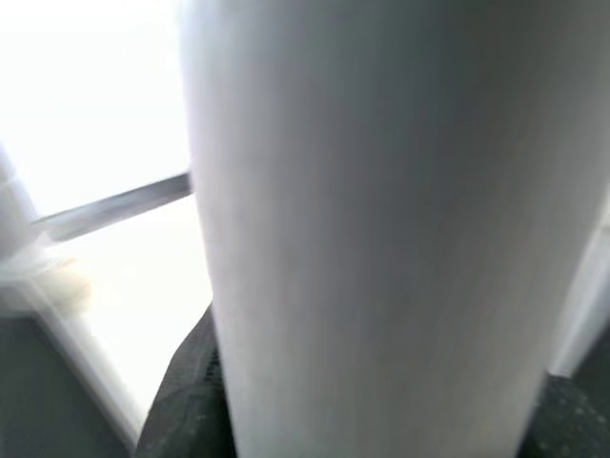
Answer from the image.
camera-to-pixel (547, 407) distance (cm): 6.5
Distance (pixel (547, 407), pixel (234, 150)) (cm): 6.6
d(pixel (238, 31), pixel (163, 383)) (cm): 5.5
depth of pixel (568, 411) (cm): 6.4
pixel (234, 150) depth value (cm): 5.4
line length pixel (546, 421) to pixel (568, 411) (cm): 0.4
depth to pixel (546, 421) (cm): 6.4
